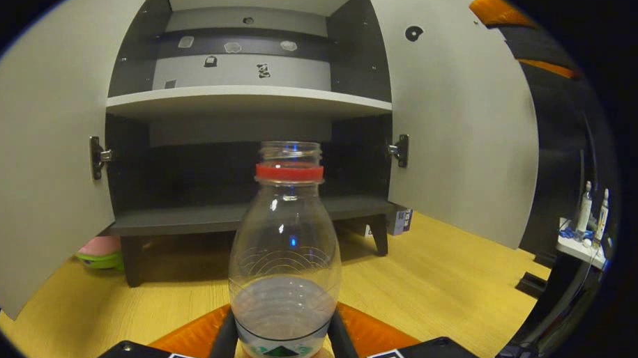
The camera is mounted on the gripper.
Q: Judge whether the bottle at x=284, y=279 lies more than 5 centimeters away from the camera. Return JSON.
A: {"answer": true}
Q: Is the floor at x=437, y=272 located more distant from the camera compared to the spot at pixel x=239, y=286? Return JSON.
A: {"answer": true}
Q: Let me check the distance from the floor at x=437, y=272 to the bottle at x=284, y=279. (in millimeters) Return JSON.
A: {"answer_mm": 397}
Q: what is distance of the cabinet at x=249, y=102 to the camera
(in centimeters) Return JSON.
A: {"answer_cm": 31.5}
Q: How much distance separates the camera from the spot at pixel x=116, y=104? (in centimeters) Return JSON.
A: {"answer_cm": 18.7}
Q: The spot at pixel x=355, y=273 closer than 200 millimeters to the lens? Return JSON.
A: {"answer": false}
